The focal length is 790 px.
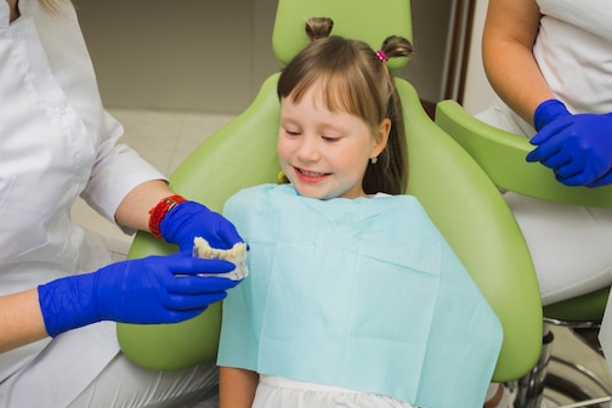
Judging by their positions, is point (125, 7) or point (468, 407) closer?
point (468, 407)

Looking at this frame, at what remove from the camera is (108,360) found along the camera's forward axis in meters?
1.20

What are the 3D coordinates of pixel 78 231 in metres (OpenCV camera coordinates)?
(-0.38, 0.05, 1.29)

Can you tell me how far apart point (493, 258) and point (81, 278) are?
2.00ft

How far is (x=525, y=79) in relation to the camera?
1395 mm

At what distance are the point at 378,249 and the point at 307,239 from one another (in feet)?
0.35

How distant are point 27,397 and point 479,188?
747 mm

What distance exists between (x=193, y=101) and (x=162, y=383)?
2.26m

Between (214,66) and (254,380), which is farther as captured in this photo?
(214,66)

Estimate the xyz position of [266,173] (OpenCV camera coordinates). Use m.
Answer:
(-0.06, -0.05, 1.29)

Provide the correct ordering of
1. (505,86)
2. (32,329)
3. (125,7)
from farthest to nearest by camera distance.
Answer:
(125,7)
(505,86)
(32,329)

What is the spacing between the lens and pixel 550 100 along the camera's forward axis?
1304 millimetres

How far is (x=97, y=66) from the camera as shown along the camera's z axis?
331 cm

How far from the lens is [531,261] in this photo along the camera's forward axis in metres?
1.21

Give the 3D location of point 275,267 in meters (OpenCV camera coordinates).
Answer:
(-0.05, 0.09, 1.15)

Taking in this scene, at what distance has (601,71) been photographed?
1.35 metres

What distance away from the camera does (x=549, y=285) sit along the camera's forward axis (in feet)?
4.34

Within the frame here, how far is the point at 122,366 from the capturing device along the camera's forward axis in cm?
121

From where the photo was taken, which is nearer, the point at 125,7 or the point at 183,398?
the point at 183,398

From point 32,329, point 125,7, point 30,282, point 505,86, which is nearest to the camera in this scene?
point 32,329

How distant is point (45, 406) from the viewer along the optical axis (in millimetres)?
1125

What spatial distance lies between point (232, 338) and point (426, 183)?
40cm

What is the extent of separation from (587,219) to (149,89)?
2.37 metres
